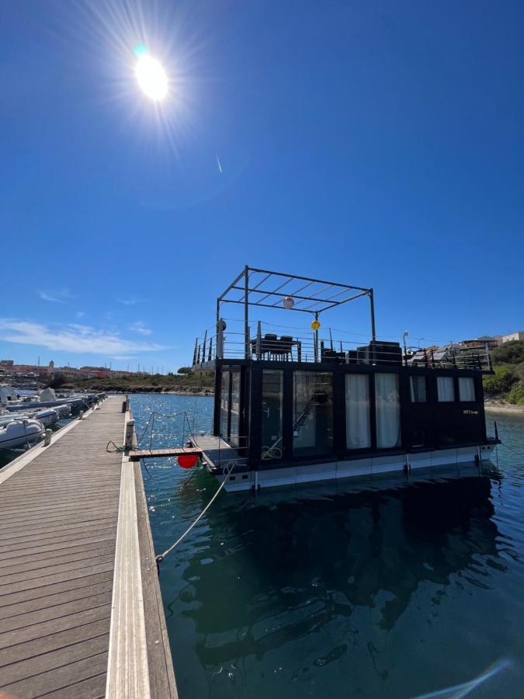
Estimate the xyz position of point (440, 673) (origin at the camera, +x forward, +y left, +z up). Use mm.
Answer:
(3828, -2256, -4095)

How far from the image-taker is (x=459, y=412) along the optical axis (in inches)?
531

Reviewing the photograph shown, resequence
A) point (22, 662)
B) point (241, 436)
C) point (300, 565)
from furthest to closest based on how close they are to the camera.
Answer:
point (241, 436), point (300, 565), point (22, 662)

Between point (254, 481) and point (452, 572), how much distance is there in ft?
17.2

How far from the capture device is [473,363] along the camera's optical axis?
14398mm

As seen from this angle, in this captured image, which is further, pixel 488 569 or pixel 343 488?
pixel 343 488

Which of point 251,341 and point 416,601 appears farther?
point 251,341

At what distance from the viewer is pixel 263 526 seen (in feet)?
25.2

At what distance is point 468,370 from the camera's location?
14.0 meters

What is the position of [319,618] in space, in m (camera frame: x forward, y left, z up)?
(4.68, -0.89, -4.15)

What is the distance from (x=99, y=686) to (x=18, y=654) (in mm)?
974

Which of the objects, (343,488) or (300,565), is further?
(343,488)

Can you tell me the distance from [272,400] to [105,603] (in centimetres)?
718

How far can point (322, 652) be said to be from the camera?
409 cm

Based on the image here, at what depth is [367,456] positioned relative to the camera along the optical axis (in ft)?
36.2

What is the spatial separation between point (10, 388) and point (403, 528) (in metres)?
47.4

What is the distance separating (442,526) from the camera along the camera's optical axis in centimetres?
802

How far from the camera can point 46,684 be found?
8.46 ft

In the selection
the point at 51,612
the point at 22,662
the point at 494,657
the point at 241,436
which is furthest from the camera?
the point at 241,436

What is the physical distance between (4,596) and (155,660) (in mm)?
2218

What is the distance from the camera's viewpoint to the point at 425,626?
4.59m

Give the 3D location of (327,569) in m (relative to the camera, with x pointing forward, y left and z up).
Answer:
(5.94, -1.29, -4.32)

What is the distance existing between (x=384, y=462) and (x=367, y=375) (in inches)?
132
